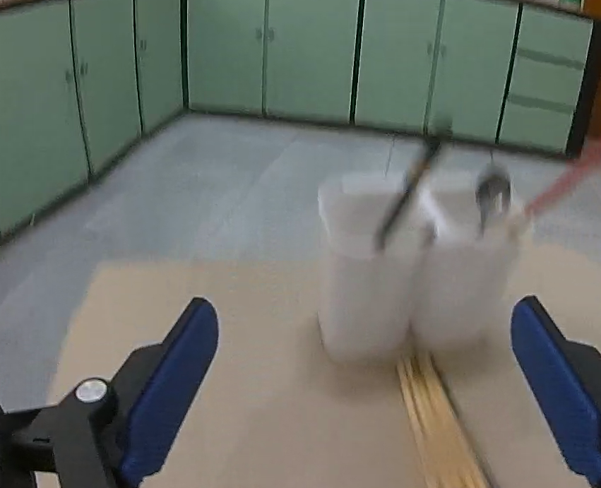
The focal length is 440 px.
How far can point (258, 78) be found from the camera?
81.86 inches

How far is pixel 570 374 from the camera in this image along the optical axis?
0.248ft

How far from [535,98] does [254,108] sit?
1418mm

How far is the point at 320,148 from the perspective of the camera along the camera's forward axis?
1.92 meters

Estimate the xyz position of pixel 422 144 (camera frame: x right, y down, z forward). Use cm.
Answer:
(59.1, -48.2, 201.1)

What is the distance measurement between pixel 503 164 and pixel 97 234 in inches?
67.90

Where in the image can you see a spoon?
(493, 193)

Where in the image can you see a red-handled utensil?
[567,175]

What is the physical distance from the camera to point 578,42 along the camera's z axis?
59.89 inches

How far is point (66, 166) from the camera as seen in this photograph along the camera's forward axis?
1419 mm

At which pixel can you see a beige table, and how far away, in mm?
(256, 472), 251 mm

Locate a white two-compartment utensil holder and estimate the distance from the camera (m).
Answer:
[412, 274], 0.269 m

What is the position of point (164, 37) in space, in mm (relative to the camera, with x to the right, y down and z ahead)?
(-698, -976, 1876)

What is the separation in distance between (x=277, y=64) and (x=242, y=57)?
0.624ft

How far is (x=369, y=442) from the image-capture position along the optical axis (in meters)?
0.27

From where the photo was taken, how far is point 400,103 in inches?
77.12

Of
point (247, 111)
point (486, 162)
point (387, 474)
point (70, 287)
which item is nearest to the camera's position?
point (387, 474)

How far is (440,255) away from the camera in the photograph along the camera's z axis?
26.5cm

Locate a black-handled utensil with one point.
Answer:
(408, 196)

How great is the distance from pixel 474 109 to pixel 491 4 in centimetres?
51.4

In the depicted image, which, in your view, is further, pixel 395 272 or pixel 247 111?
pixel 247 111

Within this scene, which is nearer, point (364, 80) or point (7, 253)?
point (7, 253)
